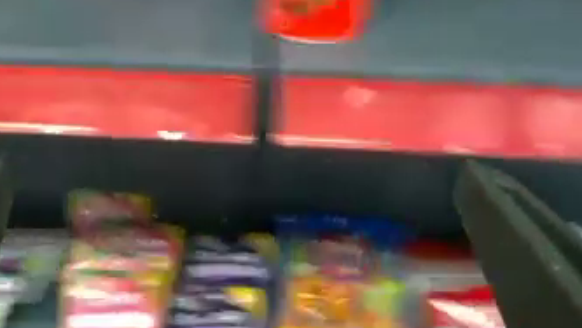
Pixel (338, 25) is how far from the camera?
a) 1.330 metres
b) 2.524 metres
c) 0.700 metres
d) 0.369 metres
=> d
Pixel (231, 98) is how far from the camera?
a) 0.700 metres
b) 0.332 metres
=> b
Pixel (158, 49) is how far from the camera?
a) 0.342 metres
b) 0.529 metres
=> a
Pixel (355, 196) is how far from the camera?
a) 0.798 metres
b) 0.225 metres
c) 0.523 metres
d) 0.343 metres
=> a
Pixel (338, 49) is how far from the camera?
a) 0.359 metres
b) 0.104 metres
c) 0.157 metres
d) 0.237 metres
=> a
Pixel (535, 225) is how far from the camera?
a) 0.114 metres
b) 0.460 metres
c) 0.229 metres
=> a
